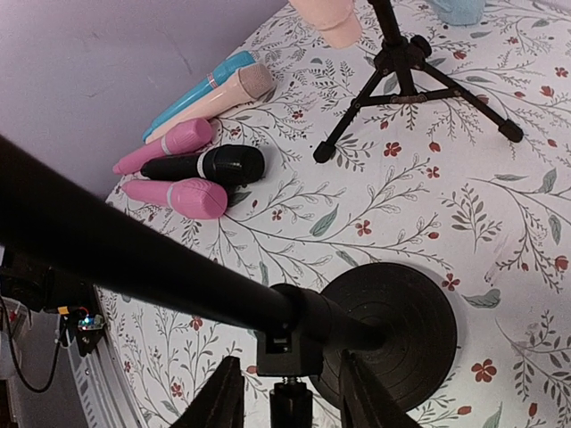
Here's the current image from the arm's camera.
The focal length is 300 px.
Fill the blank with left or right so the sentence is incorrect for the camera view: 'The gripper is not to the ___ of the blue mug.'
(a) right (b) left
b
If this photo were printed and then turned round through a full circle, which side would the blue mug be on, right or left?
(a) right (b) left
a
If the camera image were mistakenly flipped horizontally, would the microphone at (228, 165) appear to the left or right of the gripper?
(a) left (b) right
b
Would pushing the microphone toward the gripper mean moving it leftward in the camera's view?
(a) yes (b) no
b
